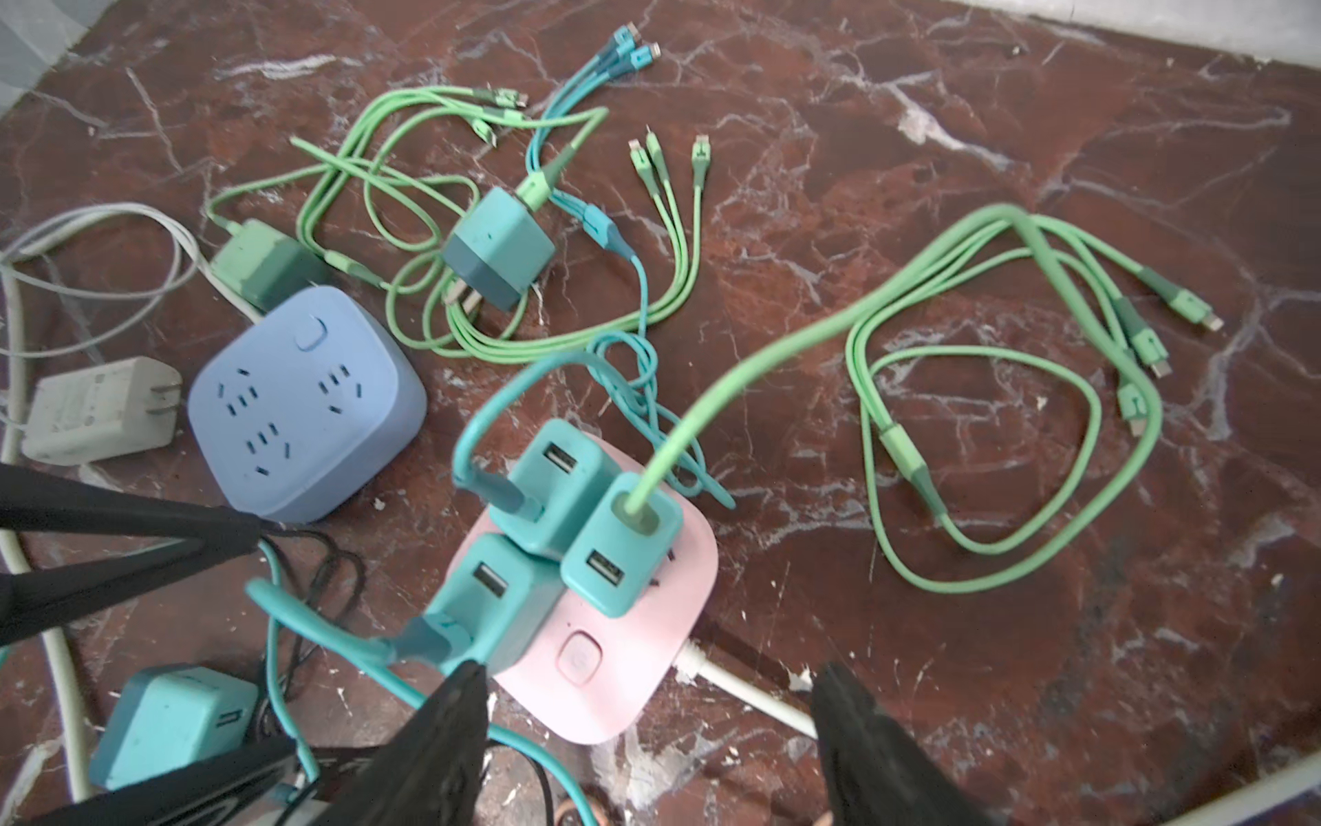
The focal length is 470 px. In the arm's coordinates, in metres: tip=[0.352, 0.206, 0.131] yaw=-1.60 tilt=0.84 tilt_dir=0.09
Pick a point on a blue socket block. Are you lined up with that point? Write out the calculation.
Blue socket block: pixel (616, 552)
Going straight down, the gripper lands at: (670, 644)
Gap right in the image ≈ -0.013 m
Gap up in the image ≈ 0.029 m
Image right, in the arm's axes = (cos(yaw), sin(yaw)) = (cos(-1.60), sin(-1.60)) = (-0.029, -1.000)
Image up, in the arm's axes = (-sin(yaw), cos(yaw)) = (1.000, -0.029)
Move = gap right · image right + gap up · image up = -0.013 · (-0.029, -1.000) + 0.029 · (1.000, -0.029) = (0.029, 0.012) m
New position = tip + move = (0.352, 0.206) + (0.029, 0.012) = (0.381, 0.218) m
Distance to move = √(0.029² + 0.012²) = 0.031 m
Lined up (within 0.02 m)? 0.031 ≥ 0.02, so no
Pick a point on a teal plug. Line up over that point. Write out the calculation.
Teal plug: pixel (497, 597)
Going straight down, the gripper lands at: (670, 644)
Gap right in the image ≈ -0.050 m
Gap up in the image ≈ 0.016 m
Image right, in the arm's axes = (cos(yaw), sin(yaw)) = (cos(-1.60), sin(-1.60)) = (-0.029, -1.000)
Image up, in the arm's axes = (-sin(yaw), cos(yaw)) = (1.000, -0.029)
Move = gap right · image right + gap up · image up = -0.050 · (-0.029, -1.000) + 0.016 · (1.000, -0.029) = (0.017, 0.050) m
New position = tip + move = (0.352, 0.206) + (0.017, 0.050) = (0.369, 0.256) m
Distance to move = √(0.017² + 0.050²) = 0.053 m
Lined up before moving (within 0.02 m)? 0.053 ≥ 0.02, so no
